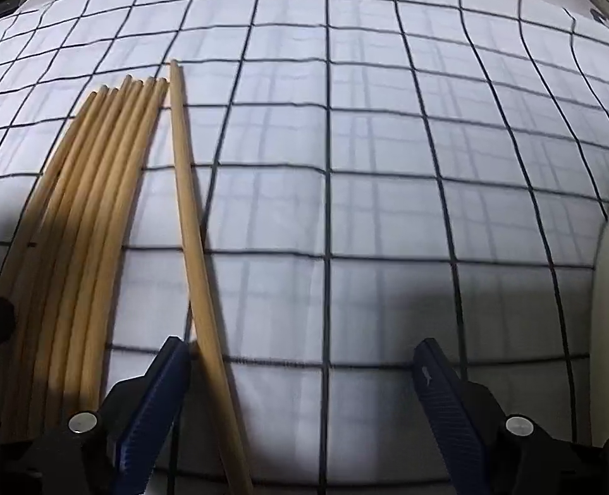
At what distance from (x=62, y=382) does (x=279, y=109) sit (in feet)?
0.483

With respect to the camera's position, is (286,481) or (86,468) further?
(286,481)

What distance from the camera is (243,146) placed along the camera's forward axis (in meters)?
0.162

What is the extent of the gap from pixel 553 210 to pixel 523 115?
64mm

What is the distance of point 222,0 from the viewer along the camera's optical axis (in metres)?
0.222

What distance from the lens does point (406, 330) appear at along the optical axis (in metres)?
0.126

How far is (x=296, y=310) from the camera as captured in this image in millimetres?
129

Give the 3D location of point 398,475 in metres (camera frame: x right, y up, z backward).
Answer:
(0.029, -0.070, -0.103)

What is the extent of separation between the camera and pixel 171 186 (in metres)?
0.152

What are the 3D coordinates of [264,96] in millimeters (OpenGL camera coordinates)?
(-19, 73, -178)

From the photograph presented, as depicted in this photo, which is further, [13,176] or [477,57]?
[477,57]

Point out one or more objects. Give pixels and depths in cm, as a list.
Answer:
- checked cloth [362,141]: 16.5 cm

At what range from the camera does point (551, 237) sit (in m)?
0.144

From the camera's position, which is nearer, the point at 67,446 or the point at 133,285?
the point at 67,446

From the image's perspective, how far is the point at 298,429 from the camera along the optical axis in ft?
0.362

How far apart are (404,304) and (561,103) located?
0.175 metres

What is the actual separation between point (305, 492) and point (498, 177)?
14.8 cm

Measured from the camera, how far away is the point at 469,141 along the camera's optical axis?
168 mm
